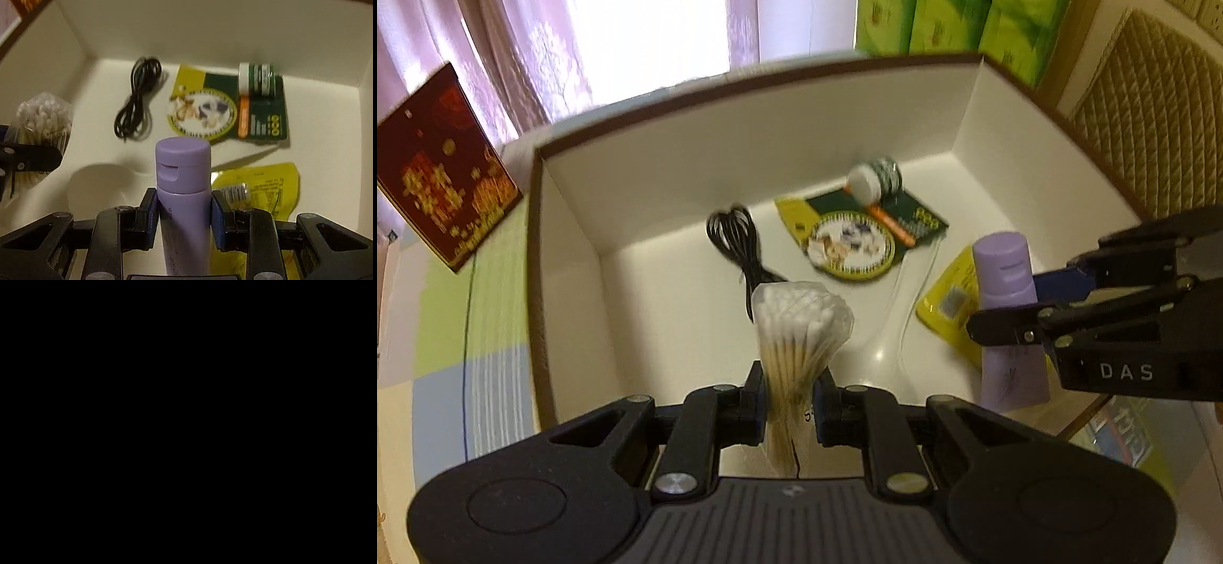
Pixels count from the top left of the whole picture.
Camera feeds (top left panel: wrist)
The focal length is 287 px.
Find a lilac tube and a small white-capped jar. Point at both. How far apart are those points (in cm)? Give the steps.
Lilac tube: pixel (182, 185), depth ~ 10.9 cm
Small white-capped jar: pixel (255, 79), depth ~ 25.4 cm
Difference across the image ~ 9.3 cm
Depth difference = 25.4 - 10.9 = 14.5 cm
Total distance = sqrt(difference across the image**2 + depth difference**2) = sqrt(9.3**2 + 14.5**2) = 17.2 cm
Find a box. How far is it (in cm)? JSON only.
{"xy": [222, 30], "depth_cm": 25.6}
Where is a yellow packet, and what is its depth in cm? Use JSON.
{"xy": [257, 188], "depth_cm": 21.6}
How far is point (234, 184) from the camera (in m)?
0.222
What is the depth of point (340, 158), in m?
0.221
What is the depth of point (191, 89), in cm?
28.1
